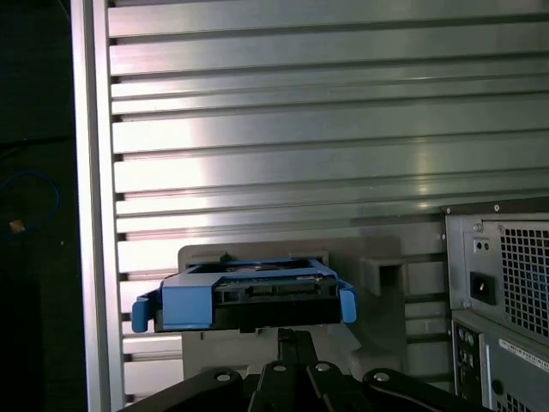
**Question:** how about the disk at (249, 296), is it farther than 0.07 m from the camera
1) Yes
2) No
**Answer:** 1) Yes

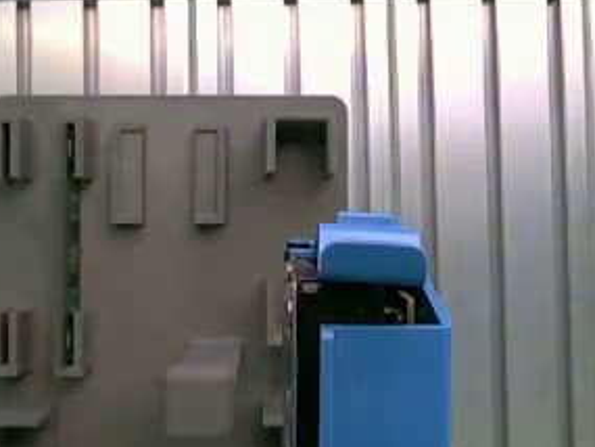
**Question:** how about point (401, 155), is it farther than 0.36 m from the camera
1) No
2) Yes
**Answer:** 2) Yes

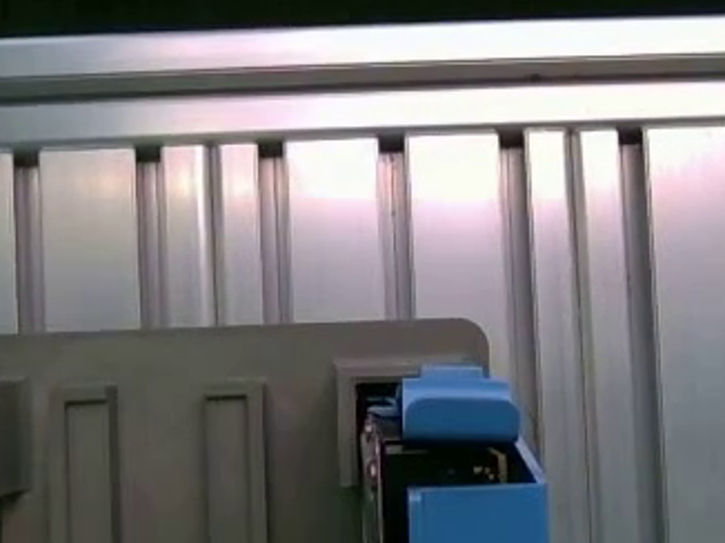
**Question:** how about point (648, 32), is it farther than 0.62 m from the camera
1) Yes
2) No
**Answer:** 2) No

